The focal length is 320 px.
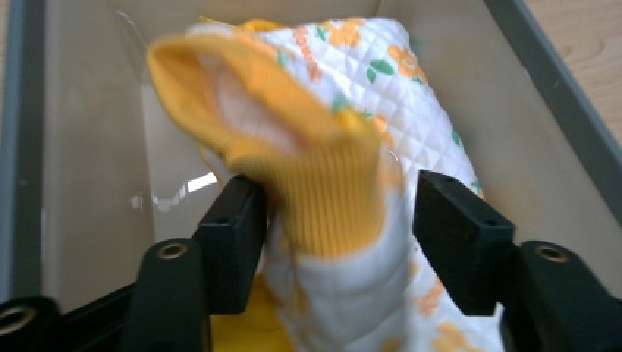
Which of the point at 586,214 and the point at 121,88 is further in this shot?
the point at 121,88

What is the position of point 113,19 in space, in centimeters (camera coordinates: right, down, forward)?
(-10.5, -8.4, 16.8)

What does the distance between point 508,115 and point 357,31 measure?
8.9 centimetres

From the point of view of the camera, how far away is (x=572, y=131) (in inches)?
4.82

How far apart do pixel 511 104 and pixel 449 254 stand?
10.1 cm

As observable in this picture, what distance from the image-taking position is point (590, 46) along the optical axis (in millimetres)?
257

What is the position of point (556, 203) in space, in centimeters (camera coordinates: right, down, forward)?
(10.4, 1.1, 13.4)

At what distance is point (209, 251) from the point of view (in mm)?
70

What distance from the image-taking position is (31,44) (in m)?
0.105

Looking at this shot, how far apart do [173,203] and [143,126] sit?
0.051 m

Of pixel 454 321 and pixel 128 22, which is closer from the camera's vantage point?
pixel 454 321

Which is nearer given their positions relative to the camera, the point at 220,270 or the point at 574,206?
the point at 220,270

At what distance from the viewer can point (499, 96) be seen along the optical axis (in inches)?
5.93

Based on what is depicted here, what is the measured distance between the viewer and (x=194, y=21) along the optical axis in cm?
19.4

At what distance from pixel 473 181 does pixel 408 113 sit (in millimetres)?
47

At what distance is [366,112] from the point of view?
17.9 centimetres

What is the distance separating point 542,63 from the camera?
5.08 inches
